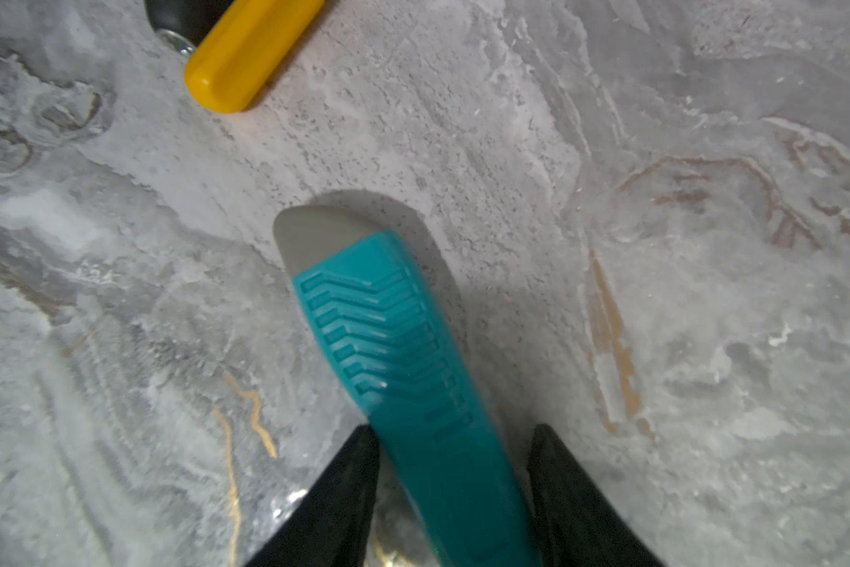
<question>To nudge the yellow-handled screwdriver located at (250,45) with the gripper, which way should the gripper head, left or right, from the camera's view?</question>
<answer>left</answer>
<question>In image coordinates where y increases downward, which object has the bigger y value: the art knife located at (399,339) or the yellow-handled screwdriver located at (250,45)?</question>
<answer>the art knife</answer>
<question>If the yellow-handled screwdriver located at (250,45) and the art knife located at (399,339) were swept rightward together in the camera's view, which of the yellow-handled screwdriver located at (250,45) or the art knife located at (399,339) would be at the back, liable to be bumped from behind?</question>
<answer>the yellow-handled screwdriver</answer>
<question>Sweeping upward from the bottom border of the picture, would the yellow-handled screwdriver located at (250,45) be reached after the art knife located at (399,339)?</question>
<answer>yes</answer>
